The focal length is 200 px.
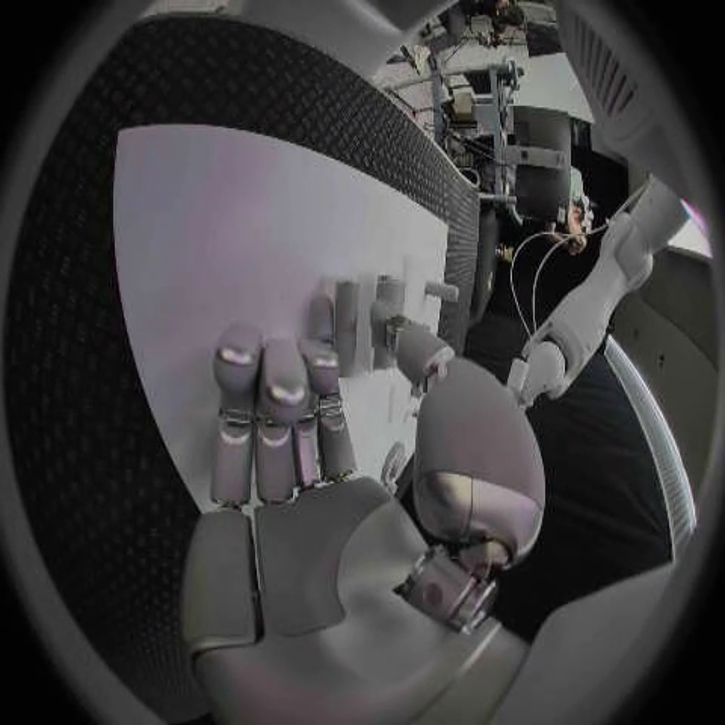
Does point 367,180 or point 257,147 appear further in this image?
point 367,180

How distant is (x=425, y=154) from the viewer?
0.677 feet

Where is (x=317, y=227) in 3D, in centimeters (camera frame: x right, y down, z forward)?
(-2.7, -6.9, 12.0)

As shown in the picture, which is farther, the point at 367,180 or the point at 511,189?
the point at 511,189

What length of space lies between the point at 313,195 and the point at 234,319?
7.8 centimetres

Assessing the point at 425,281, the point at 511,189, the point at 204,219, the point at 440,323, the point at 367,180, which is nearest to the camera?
the point at 204,219

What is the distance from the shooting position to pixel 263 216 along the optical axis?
3.62 inches

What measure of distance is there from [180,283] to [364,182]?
0.468ft

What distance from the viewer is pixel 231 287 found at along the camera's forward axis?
8.9 centimetres

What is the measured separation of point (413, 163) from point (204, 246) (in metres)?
0.225

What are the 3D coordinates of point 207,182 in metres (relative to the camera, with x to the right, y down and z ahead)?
(-0.071, -0.067, 0.065)

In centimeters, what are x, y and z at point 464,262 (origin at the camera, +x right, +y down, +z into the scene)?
(25.2, -18.9, 43.0)

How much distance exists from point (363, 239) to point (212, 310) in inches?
4.67

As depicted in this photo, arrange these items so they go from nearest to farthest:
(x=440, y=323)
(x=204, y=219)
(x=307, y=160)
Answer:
(x=204, y=219), (x=307, y=160), (x=440, y=323)

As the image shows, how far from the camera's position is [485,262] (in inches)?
41.45

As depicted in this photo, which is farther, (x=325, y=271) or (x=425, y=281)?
(x=425, y=281)

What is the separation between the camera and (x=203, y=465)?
0.090m

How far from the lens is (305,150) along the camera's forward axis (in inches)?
3.87

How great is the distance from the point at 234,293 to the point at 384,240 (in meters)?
0.135

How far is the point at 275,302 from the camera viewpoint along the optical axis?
0.110 meters

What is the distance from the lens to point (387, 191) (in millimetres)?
165

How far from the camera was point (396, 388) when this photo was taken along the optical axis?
0.864 ft

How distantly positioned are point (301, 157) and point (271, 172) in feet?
0.076
